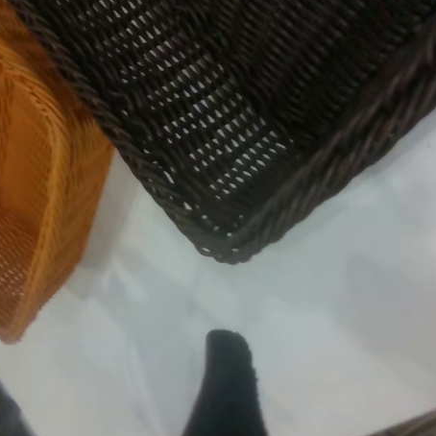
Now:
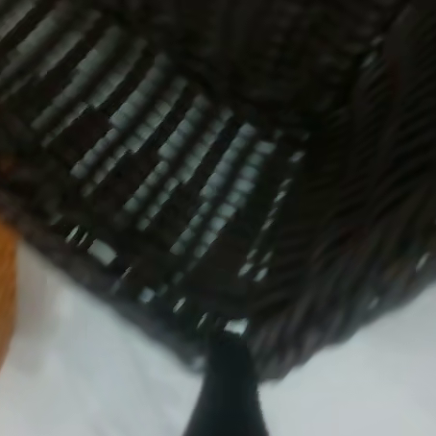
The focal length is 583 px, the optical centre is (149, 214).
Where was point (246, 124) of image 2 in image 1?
[273, 131]
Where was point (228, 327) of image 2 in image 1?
[227, 234]
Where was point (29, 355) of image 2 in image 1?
[85, 282]
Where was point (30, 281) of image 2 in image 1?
[103, 221]
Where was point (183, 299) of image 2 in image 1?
[205, 212]
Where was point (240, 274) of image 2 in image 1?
[241, 208]
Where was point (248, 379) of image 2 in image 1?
on the gripper
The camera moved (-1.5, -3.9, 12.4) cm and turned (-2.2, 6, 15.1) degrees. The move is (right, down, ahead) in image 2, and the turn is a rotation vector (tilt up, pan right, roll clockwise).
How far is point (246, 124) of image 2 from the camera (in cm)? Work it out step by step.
Same point in image 1: (273, 131)
Lens distortion: small
Corrected for the turn = (273, 131) rotated by (2.2, -6, -15.1) degrees = (183, 88)
Shift in x = 183 - 246 = -63 px
Pixels from centre = 183 - 149 = 34 px
Depth = (focal length × move right - pixels from centre × move ahead) / shift = (583 × (-1.5) - 34 × 12.4) / (-63) = (-874.5 - 421.6) / (-63) = -1296.1 / (-63) = 20.6 cm
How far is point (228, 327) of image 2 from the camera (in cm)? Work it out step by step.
Same point in image 1: (227, 234)
Lens distortion: small
Corrected for the turn = (227, 234) rotated by (2.2, -6, -15.1) degrees = (166, 199)
Shift in y = 199 - 327 = -128 px
Pixels from centre = 199 - 214 = -15 px
Depth = (focal length × move down - pixels from centre × move ahead) / shift = (583 × (-3.9) - (-15) × 12.4) / (-128) = (-2273.7 - (-186)) / (-128) = -2087.7 / (-128) = 16.3 cm
